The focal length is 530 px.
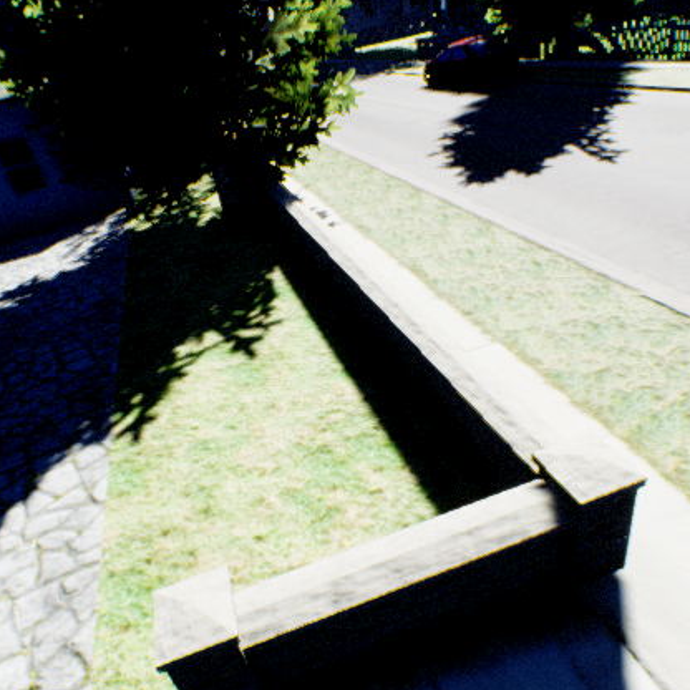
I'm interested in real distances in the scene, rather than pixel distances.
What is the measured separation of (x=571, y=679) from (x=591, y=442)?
1383mm

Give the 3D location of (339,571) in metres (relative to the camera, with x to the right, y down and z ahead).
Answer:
(-0.04, 1.34, 3.16)

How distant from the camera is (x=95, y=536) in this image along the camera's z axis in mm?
4754

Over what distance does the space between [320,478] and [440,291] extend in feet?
11.7

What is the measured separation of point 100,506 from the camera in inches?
199

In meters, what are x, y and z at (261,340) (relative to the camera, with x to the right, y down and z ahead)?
(-1.19, -0.06, 7.33)

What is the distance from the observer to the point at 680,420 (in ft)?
15.8

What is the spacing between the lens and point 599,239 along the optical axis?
8.32m

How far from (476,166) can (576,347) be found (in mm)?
7931

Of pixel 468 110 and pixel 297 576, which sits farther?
pixel 468 110

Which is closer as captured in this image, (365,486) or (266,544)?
(266,544)

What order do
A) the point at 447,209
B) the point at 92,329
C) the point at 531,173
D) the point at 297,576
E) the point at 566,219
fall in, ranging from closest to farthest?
the point at 297,576, the point at 92,329, the point at 566,219, the point at 447,209, the point at 531,173

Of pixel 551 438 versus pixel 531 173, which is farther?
pixel 531 173

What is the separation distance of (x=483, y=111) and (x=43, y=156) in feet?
44.7

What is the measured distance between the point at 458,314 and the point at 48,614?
5373 mm

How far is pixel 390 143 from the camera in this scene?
16.3m

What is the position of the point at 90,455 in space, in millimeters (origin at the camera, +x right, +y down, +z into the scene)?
(-2860, 1233, 5757)

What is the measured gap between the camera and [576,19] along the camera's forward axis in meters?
22.5

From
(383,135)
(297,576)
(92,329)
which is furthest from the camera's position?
(383,135)

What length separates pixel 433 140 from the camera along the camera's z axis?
15.6 metres

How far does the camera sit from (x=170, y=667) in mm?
2740

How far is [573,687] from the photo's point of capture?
320 cm

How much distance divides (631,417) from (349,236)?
6.16 metres
